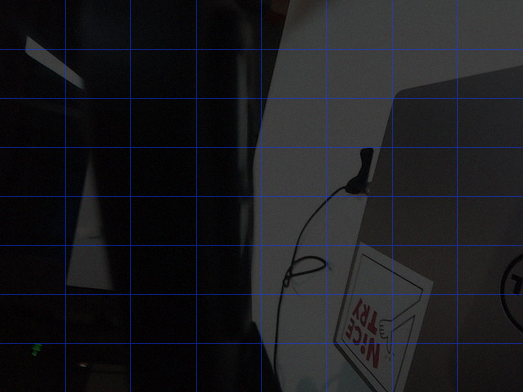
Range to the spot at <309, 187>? 50 centimetres
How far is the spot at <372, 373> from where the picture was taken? 27 centimetres
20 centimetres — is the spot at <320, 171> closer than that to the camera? nope
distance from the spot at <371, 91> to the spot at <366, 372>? 27 centimetres
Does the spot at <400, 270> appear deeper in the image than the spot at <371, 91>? nope
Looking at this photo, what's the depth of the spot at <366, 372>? 28 centimetres
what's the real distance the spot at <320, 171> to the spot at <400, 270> 23 centimetres
